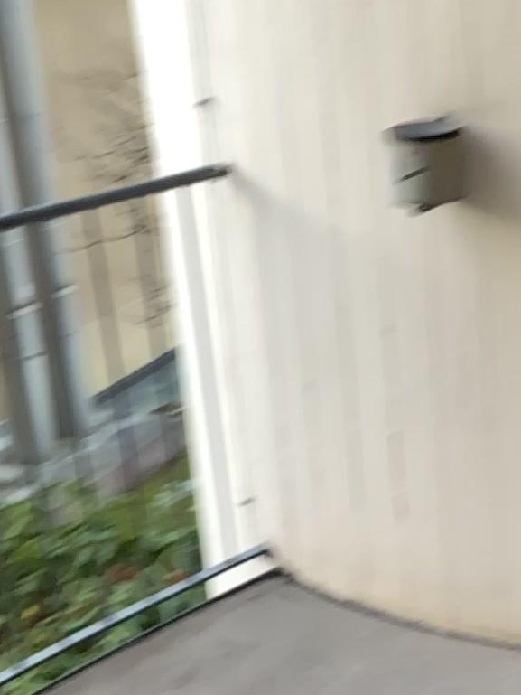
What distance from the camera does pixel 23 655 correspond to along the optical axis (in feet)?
10.3

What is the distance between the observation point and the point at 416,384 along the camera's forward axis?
10.3 ft

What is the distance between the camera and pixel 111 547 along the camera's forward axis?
334 centimetres

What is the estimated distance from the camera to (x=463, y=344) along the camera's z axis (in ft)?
9.94

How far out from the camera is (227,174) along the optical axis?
3477mm

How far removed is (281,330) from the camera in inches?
135

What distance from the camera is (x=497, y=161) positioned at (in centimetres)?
285

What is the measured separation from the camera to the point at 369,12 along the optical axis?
2984 mm

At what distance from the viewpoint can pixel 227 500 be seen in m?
3.90
